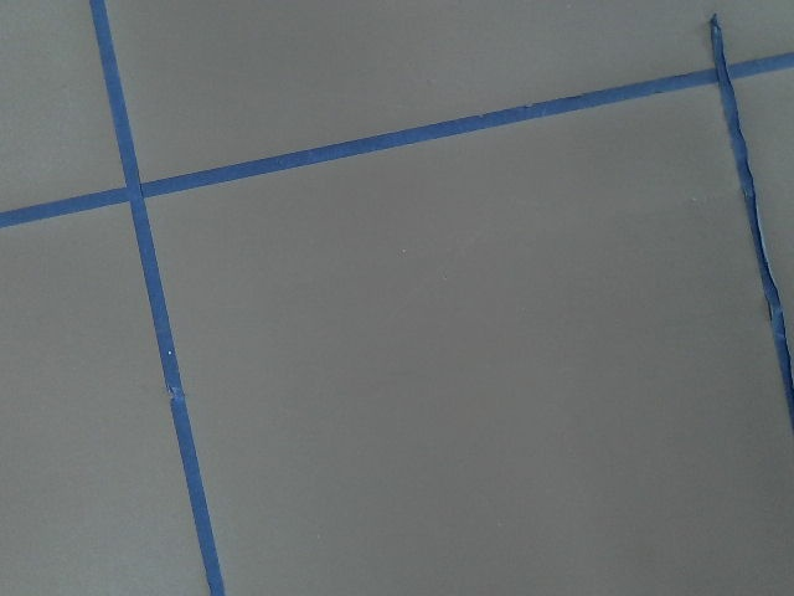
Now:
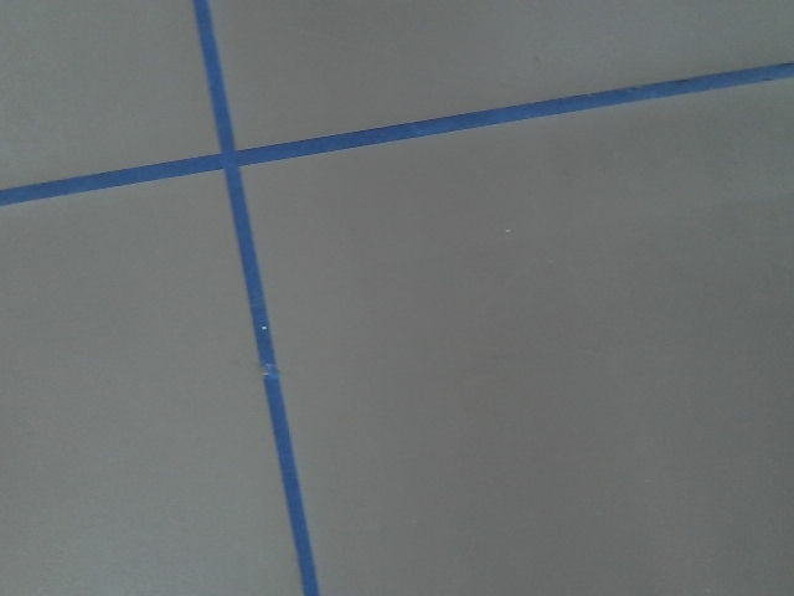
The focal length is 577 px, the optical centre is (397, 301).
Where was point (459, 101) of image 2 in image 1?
[353, 127]
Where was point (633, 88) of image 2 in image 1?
[524, 108]
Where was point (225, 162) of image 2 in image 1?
[130, 194]
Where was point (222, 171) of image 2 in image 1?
[127, 204]
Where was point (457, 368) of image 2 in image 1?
[358, 386]
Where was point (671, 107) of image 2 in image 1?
[562, 124]
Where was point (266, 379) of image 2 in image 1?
[172, 402]
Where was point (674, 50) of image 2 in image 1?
[563, 68]
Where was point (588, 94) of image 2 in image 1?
[479, 116]
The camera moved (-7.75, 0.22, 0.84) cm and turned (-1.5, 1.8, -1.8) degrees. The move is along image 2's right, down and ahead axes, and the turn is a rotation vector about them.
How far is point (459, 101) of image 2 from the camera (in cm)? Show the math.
Match in image 1: (353, 127)
Lens distortion: small
With the camera's turn undone = (353, 127) rotated by (1.5, -1.8, 1.8) degrees = (340, 108)
Shift in x = 340 - 459 = -119 px
Pixels from centre = 340 - 397 = -57 px
Depth = (focal length × move right - pixels from centre × move ahead) / shift = (577 × (-7.75) - (-57) × 0.84) / (-119) = (-4471.75 - (-47.88)) / (-119) = -4423.87 / (-119) = 37.2 cm
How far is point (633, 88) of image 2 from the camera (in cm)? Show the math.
Match in image 1: (524, 108)
Lens distortion: small
With the camera's turn undone = (524, 108) rotated by (1.5, -1.8, 1.8) degrees = (512, 96)
Shift in x = 512 - 633 = -121 px
Pixels from centre = 512 - 397 = 115 px
Depth = (focal length × move right - pixels from centre × move ahead) / shift = (577 × (-7.75) - 115 × 0.84) / (-121) = (-4471.75 - 96.6) / (-121) = -4568.35 / (-121) = 37.8 cm
